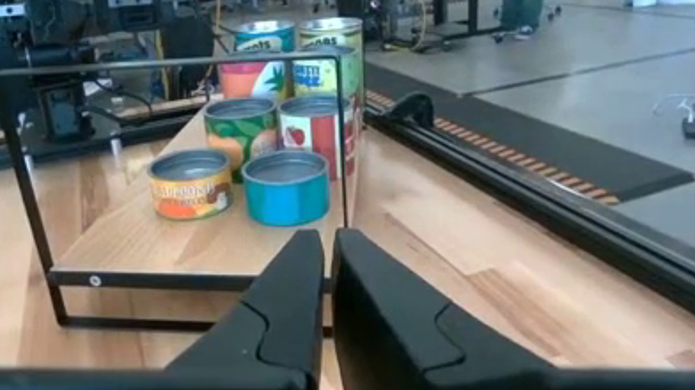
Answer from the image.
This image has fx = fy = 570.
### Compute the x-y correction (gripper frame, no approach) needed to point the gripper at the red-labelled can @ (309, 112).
Right by 1in, then down by 3in

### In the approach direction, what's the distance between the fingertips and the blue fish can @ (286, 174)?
About 12in

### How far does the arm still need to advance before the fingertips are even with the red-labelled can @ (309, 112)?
About 14in

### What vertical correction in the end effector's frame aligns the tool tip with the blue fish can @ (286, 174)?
Down by 4in

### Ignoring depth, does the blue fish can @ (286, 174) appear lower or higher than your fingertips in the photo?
Higher

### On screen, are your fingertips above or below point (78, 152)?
Below

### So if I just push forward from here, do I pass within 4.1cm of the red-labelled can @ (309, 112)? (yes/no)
No

